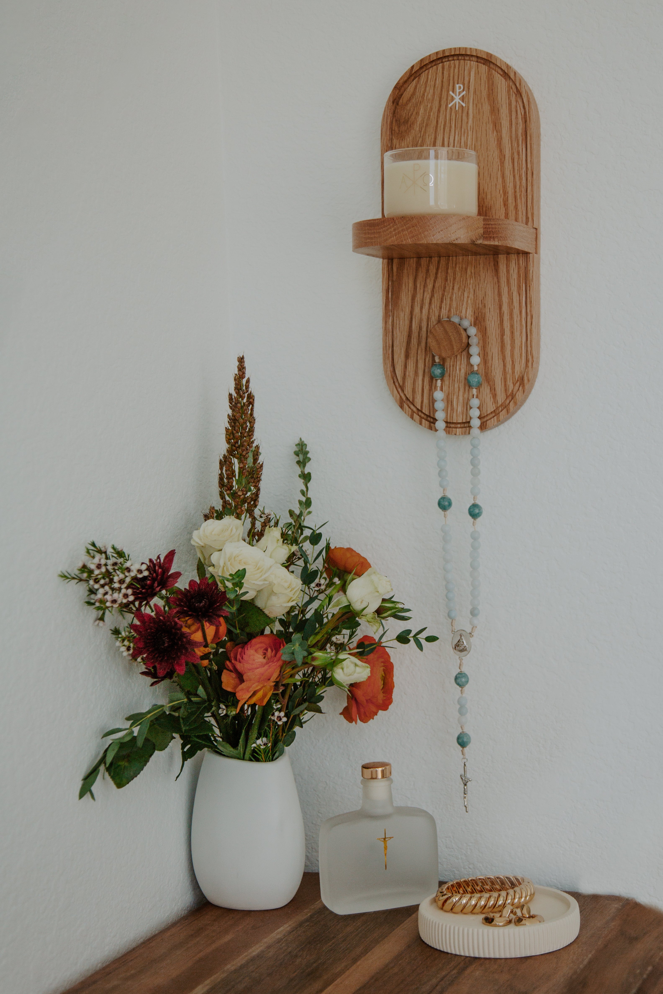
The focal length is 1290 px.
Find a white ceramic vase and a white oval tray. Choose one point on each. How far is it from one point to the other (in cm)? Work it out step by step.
White ceramic vase: pixel (247, 832), depth ≈ 105.1 cm
White oval tray: pixel (506, 936), depth ≈ 96.9 cm
Gap in the image plane ≈ 20.8 cm
Depth gap = 105.1 - 96.9 = 8.2 cm
Straight-line distance = sqrt(gap in the image plane^2 + depth gap^2) = sqrt(20.8^2 + 8.2^2) = 22.4 cm
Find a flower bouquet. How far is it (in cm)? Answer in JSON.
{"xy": [244, 622], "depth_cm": 104.6}
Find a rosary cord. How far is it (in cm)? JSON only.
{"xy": [446, 530], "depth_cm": 108.0}
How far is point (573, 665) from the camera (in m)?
1.06
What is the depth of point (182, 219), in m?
1.10
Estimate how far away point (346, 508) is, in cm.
114.3
